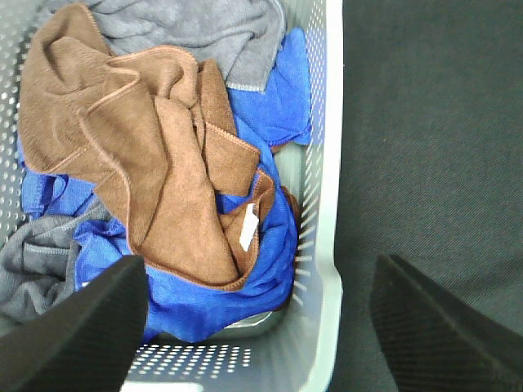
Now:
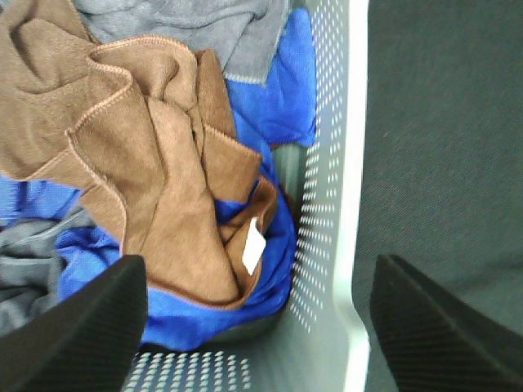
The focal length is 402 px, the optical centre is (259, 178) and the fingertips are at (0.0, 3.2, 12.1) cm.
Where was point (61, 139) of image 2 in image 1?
[81, 137]
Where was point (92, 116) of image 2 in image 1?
[103, 105]
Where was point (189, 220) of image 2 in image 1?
[192, 208]
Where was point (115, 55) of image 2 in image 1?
[130, 65]
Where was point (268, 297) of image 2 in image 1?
[271, 288]
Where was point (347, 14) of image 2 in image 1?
[325, 26]
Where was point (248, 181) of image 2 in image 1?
[246, 174]
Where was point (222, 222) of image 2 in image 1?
[224, 213]
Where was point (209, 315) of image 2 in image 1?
[215, 304]
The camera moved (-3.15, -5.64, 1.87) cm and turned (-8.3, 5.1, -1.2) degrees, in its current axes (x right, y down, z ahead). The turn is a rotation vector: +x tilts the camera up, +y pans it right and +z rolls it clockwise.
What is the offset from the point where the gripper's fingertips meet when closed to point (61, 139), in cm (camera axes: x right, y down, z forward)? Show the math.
Same point in image 1: (81, 137)
Lens distortion: small
With the camera's turn undone = (81, 137) rotated by (8.3, -5.1, 1.2) degrees = (32, 69)
Disparity in y = 69 − 139 = -70 px
Pixels from centre = 69 − 178 = -109 px
Depth = (focal length × move down − pixels from centre × move ahead) / disparity = (402 × (-5.64) − (-109) × 1.87) / (-70) = (-2267.28 − (-203.83)) / (-70) = -2063.45 / (-70) = 29.5 cm
Right of the camera ≈ -14.4 cm
Down from the camera ≈ -2.8 cm
Offset = (right, down, depth) − fingertips = (-14.4, -2.8, 29.5) − (0.0, 3.2, 12.1) = (-14.4, -6.0, 17.4) cm
Between the fingers? no
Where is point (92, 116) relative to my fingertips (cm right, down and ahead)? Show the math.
Same point in image 1: (103, 105)
Lens distortion: small
With the camera's turn undone = (103, 105) rotated by (8.3, -5.1, 1.2) degrees = (55, 34)
Disparity in y = 34 − 116 = -82 px
Pixels from centre = 34 − 178 = -144 px
Depth = (focal length × move down − pixels from centre × move ahead) / disparity = (402 × (-5.64) − (-144) × 1.87) / (-82) = (-2267.28 − (-269.28)) / (-82) = -1998 / (-82) = 24.4 cm
Right of the camera ≈ -10.0 cm
Down from the camera ≈ -3.7 cm
Offset = (right, down, depth) − fingertips = (-10.0, -3.7, 24.4) − (0.0, 3.2, 12.1) = (-10.0, -6.9, 12.3) cm
Between the fingers? no
